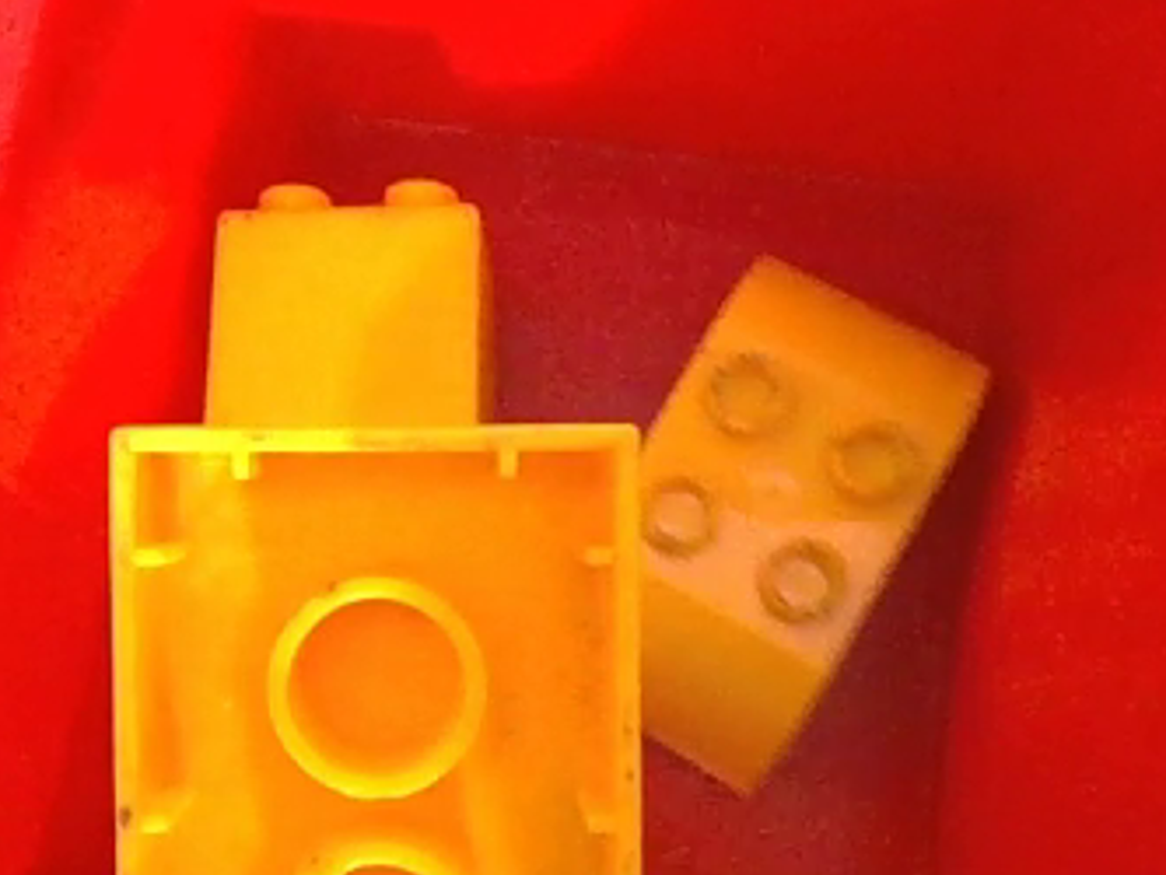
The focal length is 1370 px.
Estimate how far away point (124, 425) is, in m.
0.154
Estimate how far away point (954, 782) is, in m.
0.162
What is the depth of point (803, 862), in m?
0.169
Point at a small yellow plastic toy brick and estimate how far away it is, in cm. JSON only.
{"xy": [376, 666], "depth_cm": 8.3}
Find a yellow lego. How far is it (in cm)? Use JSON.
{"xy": [348, 309], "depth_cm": 15.9}
